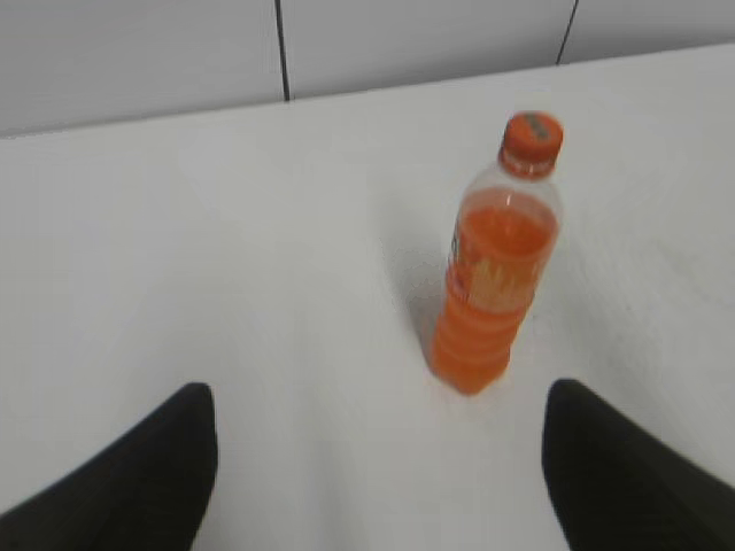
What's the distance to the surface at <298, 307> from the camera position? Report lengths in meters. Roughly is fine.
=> 0.51
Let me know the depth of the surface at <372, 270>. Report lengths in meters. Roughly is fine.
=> 0.53
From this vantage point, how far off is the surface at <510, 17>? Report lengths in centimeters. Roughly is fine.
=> 71
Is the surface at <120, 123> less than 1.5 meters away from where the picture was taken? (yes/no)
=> Yes.
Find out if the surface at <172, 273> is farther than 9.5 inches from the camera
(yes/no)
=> Yes.
